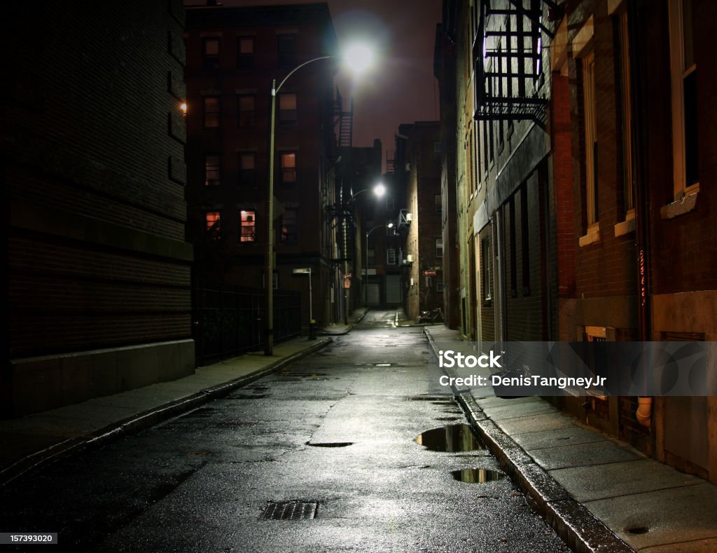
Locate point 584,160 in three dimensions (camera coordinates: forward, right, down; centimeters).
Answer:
(938, 305, -157)

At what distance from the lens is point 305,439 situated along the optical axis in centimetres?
906

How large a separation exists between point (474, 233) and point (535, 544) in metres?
18.3

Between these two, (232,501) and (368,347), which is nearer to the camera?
(232,501)

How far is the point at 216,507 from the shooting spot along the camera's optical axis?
587 centimetres

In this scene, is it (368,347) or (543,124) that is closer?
(543,124)

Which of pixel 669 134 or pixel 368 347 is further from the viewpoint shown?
pixel 368 347

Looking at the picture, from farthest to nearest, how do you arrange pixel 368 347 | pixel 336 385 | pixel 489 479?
pixel 368 347
pixel 336 385
pixel 489 479

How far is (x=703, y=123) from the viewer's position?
567cm

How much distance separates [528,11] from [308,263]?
31.6m

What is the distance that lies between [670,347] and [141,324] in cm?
1042

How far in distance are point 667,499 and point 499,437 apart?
3142 mm

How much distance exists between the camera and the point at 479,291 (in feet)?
69.3

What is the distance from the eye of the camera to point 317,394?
13.7m

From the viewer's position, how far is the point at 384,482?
668cm

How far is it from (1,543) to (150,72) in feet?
39.2

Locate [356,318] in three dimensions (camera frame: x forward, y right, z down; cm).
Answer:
(6216, -16, 376)

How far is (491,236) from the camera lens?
18281mm

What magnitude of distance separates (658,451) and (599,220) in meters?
3.03

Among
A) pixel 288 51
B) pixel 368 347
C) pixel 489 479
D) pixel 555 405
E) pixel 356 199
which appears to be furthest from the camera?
pixel 356 199

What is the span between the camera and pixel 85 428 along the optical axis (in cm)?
905

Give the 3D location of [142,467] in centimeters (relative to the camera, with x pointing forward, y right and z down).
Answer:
(741, -230, 204)

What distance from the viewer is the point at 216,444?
342 inches
